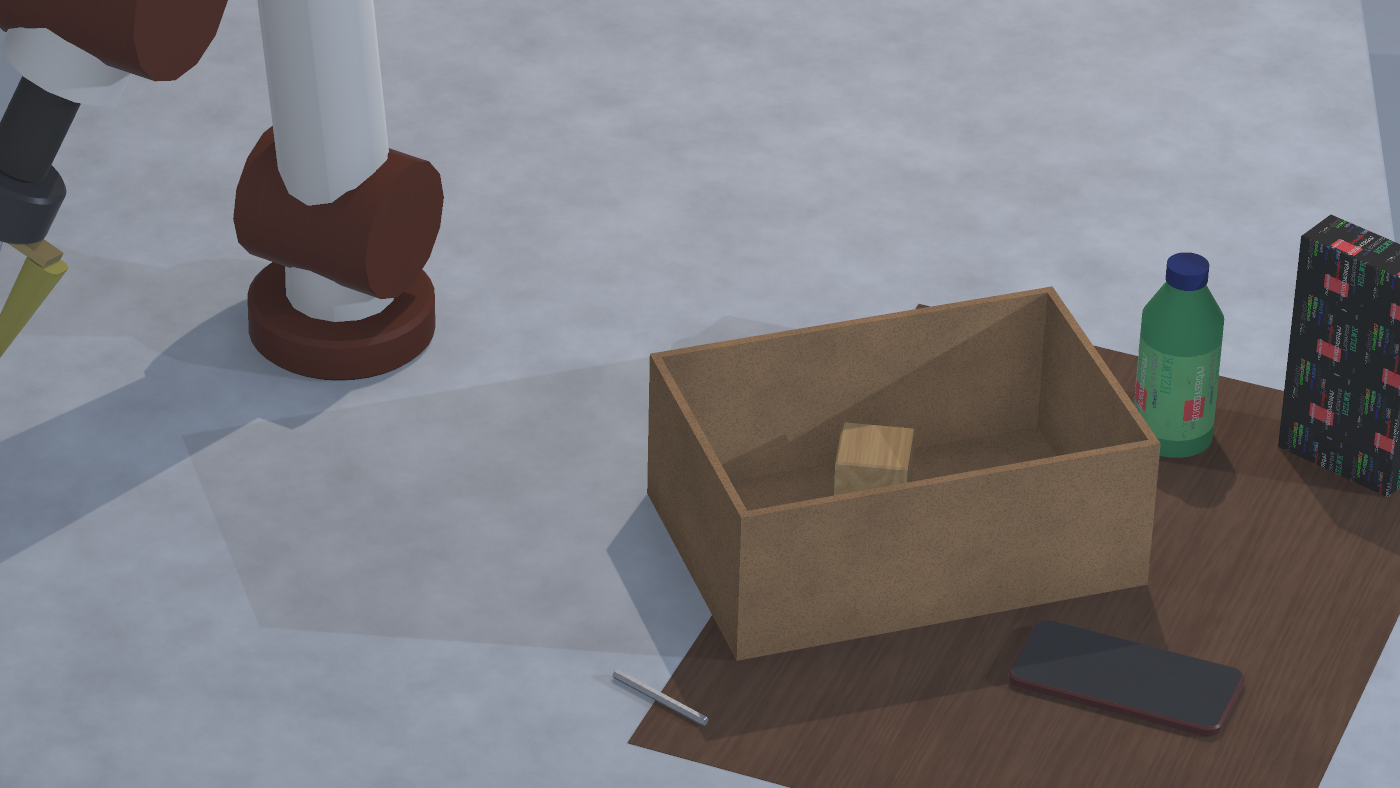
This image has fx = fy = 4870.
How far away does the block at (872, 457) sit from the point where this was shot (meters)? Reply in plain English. The depth of the block at (872, 457) is 3.40 meters.
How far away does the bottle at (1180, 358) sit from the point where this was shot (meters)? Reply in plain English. The depth of the bottle at (1180, 358) is 3.45 meters.
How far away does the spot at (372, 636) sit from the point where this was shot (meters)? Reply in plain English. The depth of the spot at (372, 636) is 3.31 meters.
